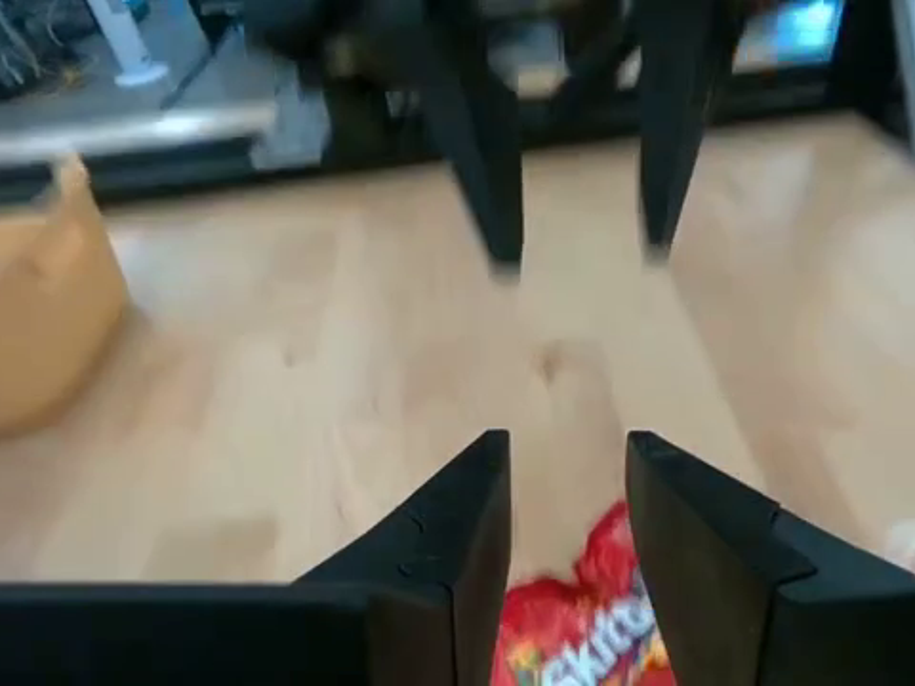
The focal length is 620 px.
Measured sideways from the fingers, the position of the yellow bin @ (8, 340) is 9.2 in left.
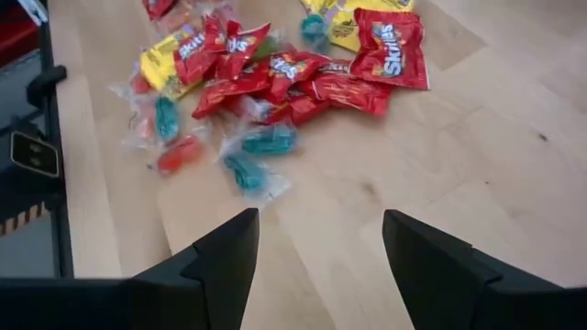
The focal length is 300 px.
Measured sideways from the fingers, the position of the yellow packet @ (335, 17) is 1.2 in right.
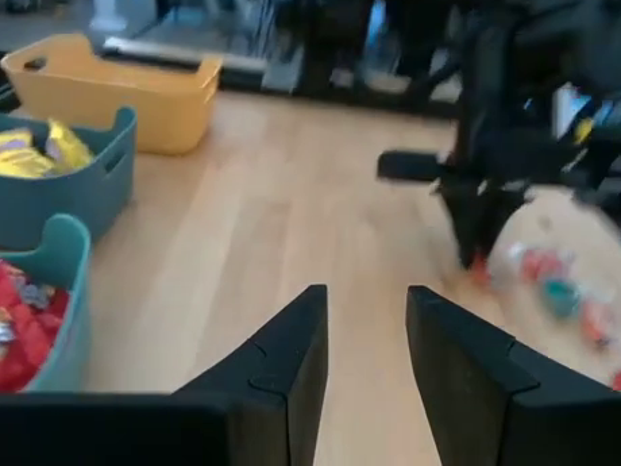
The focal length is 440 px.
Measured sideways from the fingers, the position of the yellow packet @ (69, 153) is 9.1 in left.
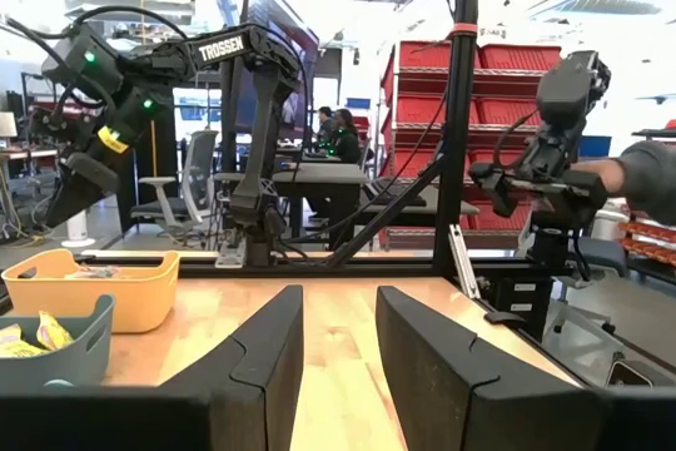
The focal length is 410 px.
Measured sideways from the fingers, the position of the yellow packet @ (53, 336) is 10.4 in left.
